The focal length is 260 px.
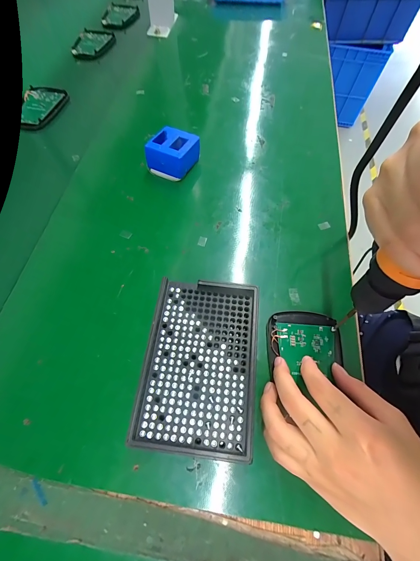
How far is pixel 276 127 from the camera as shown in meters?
0.38

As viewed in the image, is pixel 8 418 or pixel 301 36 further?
pixel 301 36

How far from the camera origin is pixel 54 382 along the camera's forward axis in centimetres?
22.8

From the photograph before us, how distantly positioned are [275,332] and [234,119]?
327mm

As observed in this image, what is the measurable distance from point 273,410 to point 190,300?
0.11m

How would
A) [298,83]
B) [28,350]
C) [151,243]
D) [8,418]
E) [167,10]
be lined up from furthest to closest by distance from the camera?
[167,10]
[298,83]
[151,243]
[28,350]
[8,418]

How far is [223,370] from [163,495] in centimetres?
9.7

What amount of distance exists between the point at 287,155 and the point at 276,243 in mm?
145

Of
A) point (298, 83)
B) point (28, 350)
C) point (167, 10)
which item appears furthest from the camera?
point (167, 10)

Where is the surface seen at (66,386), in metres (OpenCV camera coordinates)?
(-0.124, 0.091, 0.227)

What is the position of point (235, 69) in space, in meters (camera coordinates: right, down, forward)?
(0.045, -0.373, 0.467)

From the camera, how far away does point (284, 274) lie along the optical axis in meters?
0.27

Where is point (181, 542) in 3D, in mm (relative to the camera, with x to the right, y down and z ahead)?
(-19, 179, 180)

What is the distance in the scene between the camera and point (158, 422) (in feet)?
0.66

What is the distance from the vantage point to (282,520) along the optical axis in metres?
0.19

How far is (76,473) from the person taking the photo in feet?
0.64

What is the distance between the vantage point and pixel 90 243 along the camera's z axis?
0.29 m

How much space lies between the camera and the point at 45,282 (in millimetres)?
271

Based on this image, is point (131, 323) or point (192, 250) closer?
point (131, 323)

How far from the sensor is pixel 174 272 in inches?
10.87

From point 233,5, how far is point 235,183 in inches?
20.51

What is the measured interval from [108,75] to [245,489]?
0.65 metres

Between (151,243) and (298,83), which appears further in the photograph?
(298,83)
